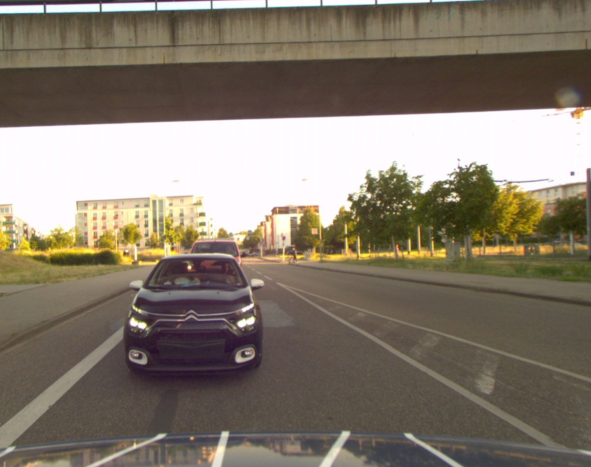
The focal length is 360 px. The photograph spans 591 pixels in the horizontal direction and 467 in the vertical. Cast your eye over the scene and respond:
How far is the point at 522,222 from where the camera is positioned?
54.6 metres

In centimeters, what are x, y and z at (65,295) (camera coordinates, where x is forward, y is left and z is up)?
(1060, 771, -206)

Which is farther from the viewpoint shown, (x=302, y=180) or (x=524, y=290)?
(x=302, y=180)

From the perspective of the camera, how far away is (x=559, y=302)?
11204 millimetres

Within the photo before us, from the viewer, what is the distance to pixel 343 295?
40.8ft

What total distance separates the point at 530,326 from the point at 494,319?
0.74m

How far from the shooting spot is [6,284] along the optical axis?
13.7 metres

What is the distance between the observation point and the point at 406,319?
851cm

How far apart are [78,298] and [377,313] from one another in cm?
878

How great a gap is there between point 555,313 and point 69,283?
17011mm

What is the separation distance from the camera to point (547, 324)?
8.48 m

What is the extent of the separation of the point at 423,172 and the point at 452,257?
6.69 meters

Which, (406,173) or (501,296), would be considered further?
(406,173)

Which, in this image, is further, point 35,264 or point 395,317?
point 35,264

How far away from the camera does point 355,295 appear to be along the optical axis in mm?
12533

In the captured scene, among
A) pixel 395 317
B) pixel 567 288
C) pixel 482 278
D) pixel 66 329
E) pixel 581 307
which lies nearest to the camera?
pixel 66 329

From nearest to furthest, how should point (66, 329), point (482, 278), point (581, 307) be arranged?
1. point (66, 329)
2. point (581, 307)
3. point (482, 278)

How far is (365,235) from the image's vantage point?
32.4 metres

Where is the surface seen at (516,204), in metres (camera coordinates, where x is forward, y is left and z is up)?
(48.92, -25.40, 3.29)

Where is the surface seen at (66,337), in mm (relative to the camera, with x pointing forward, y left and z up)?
(6020, 4380, -1987)

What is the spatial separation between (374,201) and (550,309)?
19574mm

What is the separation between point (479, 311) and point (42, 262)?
105 ft

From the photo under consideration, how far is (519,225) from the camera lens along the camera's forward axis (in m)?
51.9
